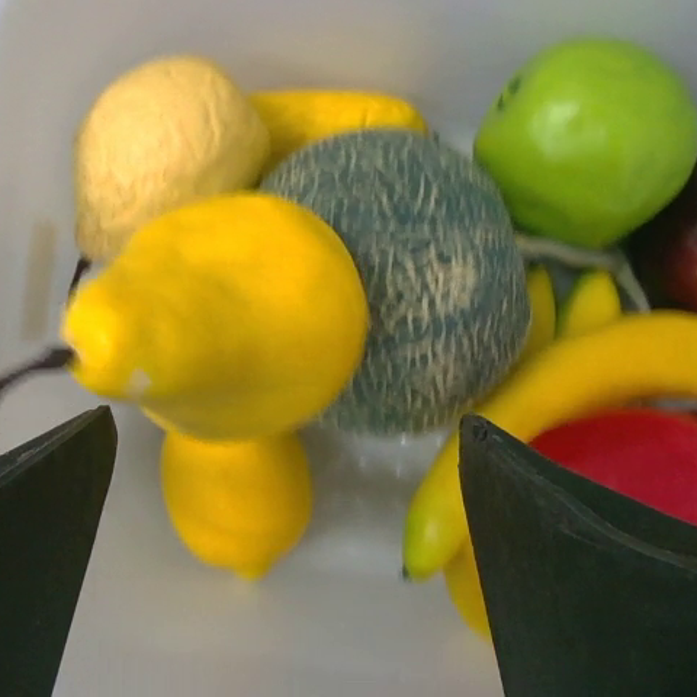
Prompt: If the photo is rotated 180 degrees, on which side of the yellow fruit seen at (237,485) does the green fruit seen at (587,141) appear, left or right?
[a] right
[b] left
Response: [b]

Prompt: Of the green fruit seen at (587,141) and the yellow fruit seen at (237,485), how many sit further right in the photo than the yellow fruit seen at (237,485): none or one?
[a] none
[b] one
Response: [b]

